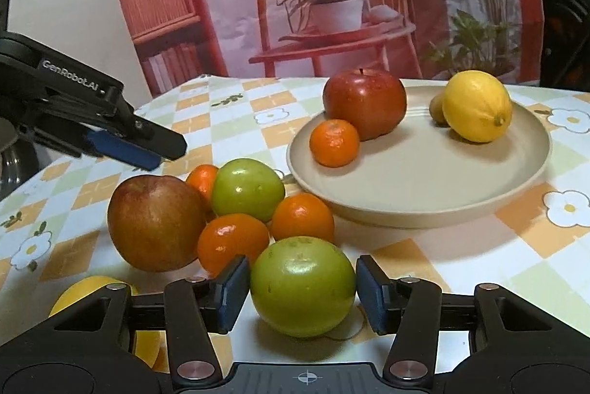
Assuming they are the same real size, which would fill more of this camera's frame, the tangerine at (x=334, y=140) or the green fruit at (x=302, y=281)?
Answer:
the green fruit
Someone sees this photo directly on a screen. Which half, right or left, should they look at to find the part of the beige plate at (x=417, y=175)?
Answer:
right
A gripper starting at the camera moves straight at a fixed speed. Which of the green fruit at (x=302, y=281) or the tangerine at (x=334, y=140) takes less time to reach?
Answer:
the green fruit
